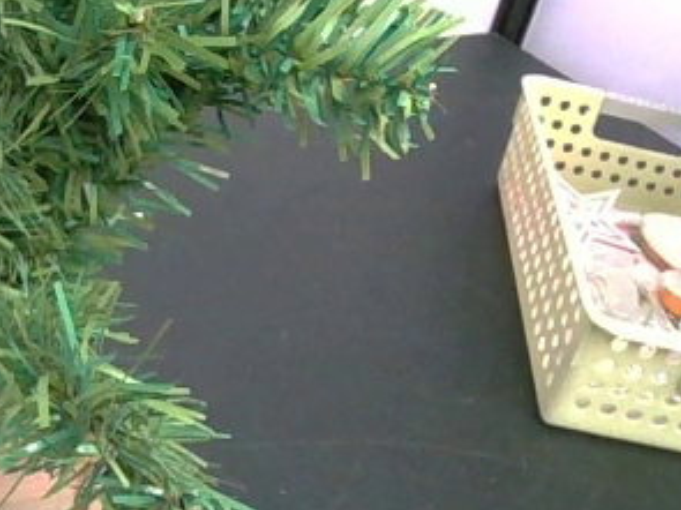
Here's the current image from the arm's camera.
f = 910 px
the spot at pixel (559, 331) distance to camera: 49 cm.
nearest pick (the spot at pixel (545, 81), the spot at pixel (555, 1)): The spot at pixel (545, 81).
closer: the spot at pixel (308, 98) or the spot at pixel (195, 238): The spot at pixel (308, 98).
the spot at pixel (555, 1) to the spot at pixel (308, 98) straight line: 85 cm.
